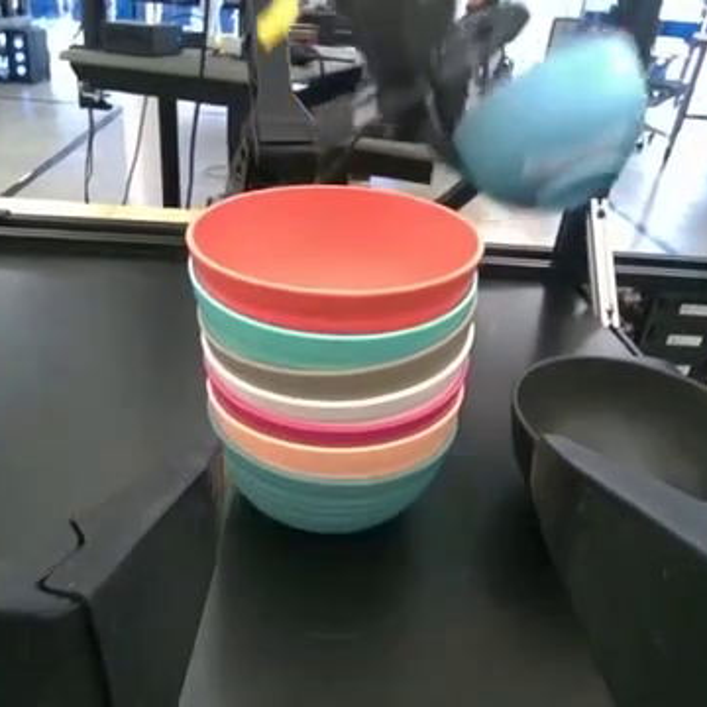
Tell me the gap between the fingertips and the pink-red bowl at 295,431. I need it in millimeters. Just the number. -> 208
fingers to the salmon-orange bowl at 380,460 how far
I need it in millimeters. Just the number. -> 220
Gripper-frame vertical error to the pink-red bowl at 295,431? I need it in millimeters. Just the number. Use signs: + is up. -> -85
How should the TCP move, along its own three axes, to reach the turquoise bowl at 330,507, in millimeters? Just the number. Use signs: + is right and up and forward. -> (-8, -137, 200)
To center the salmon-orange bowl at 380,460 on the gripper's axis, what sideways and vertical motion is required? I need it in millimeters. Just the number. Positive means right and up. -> (17, -104)
